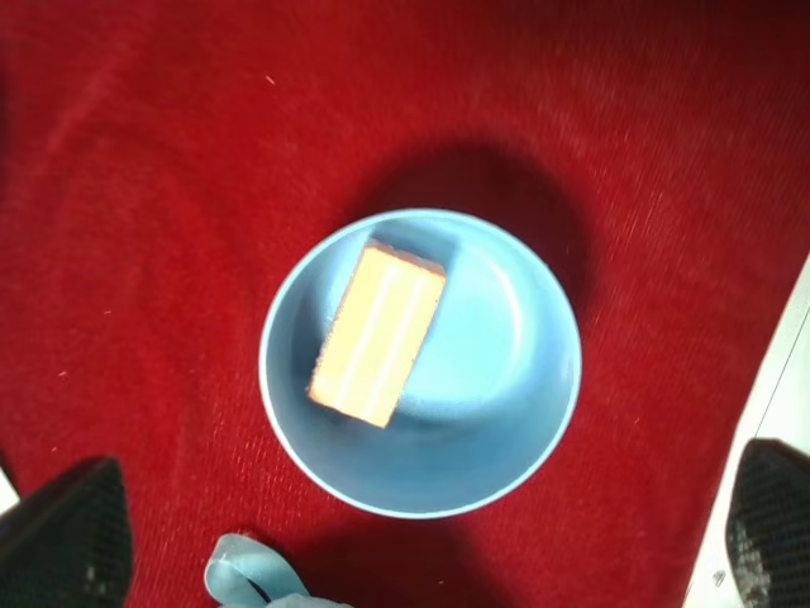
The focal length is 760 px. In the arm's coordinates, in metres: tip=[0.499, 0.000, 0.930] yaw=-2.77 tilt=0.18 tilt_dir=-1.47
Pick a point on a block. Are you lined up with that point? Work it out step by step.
Block: pixel (389, 304)
Where the gripper would land: (397, 284)
Gap right in the image ≈ -0.003 m
Gap up in the image ≈ -0.008 m
Image right, in the arm's axes = (cos(yaw), sin(yaw)) = (cos(-2.77), sin(-2.77)) = (-0.932, -0.363)
Image up, in the arm's axes = (-sin(yaw), cos(yaw)) = (0.363, -0.932)
Move = gap right × image right + gap up × image up = -0.003 × (-0.932, -0.363) + (-0.008) × (0.363, -0.932) = (0.000, 0.009) m
Goal = tip + move = (0.499, 0.000) + (0.000, 0.009) = (0.499, 0.009) m
Length of the move = √(0.000² + 0.009²) = 0.009 m
Lined up (within 0.02 m)? 0.009 < 0.02, so yes
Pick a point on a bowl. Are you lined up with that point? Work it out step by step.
Bowl: pixel (485, 411)
Where the gripper would land: (397, 284)
Gap right in the image ≈ 0.038 m
Gap up in the image ≈ -0.062 m
Image right, in the arm's axes = (cos(yaw), sin(yaw)) = (cos(-2.77), sin(-2.77)) = (-0.932, -0.363)
Image up, in the arm's axes = (-sin(yaw), cos(yaw)) = (0.363, -0.932)
Move = gap right × image right + gap up × image up = 0.038 × (-0.932, -0.363) + (-0.062) × (0.363, -0.932) = (-0.058, 0.044) m
Goal = tip + move = (0.499, 0.000) + (-0.058, 0.044) = (0.441, 0.044) m
Length of the move = √((-0.058)² + 0.044²) = 0.073 m
Lined up (within 0.02 m)? 0.073 ≥ 0.02, so no
